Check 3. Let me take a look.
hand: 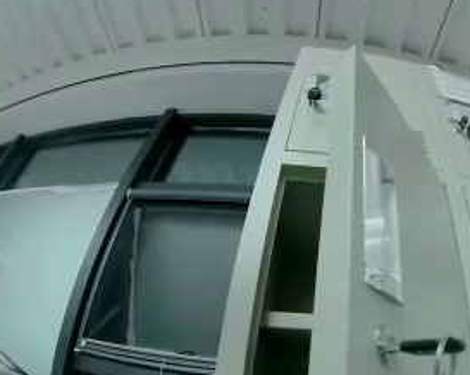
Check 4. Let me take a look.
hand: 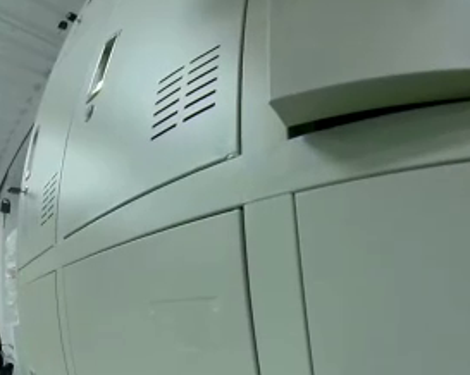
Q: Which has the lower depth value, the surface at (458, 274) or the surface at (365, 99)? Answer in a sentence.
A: Of the surface at (458, 274) and the surface at (365, 99), the one in front from the camera's view is the surface at (458, 274).
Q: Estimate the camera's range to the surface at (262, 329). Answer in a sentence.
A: In this image, the depth of the surface at (262, 329) is roughly 0.12 m.
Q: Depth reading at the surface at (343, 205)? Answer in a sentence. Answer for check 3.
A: Looking through the camera, the surface at (343, 205) is about 0.12 m away.
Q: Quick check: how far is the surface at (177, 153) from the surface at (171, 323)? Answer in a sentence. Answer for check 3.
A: A straight line from the surface at (177, 153) to the surface at (171, 323) would be 1.16 m long.
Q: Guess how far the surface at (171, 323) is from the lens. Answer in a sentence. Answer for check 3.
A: The surface at (171, 323) has a depth from the camera of 1.20 m.
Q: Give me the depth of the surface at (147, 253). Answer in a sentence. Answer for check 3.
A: The camera sees the surface at (147, 253) at a depth of 1.43 m.
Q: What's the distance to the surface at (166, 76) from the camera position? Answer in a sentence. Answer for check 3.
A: The photo places the surface at (166, 76) at a depth of 1.80 m.
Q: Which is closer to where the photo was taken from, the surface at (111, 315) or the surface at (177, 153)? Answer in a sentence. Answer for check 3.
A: Between the surface at (111, 315) and the surface at (177, 153), the one more in the foreground is the surface at (111, 315).
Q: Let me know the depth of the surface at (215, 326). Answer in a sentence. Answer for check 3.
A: The distance between the camera and the surface at (215, 326) comes out to 1.11 m.
